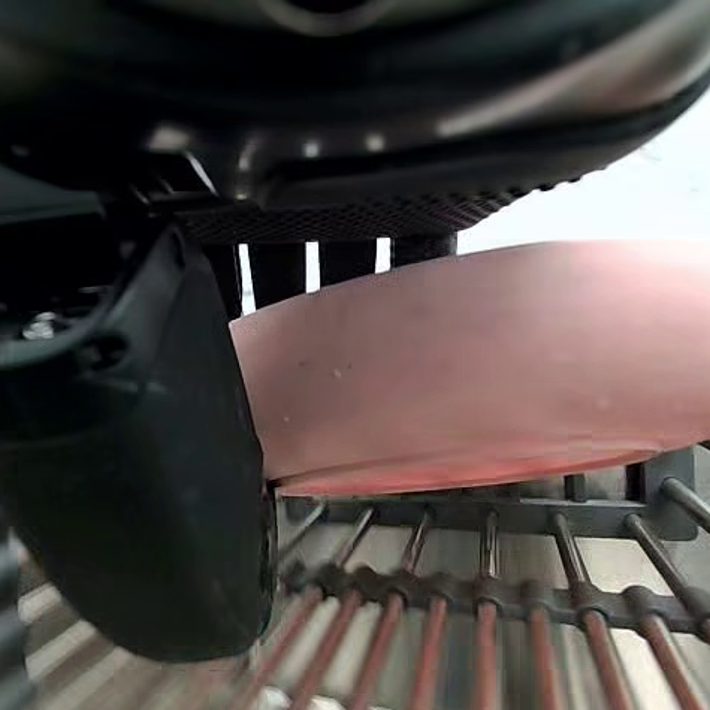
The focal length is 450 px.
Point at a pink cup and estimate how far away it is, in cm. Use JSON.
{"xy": [499, 359], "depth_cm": 9.1}
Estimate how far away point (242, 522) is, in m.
0.068
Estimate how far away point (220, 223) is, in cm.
7.6
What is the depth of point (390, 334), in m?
0.096
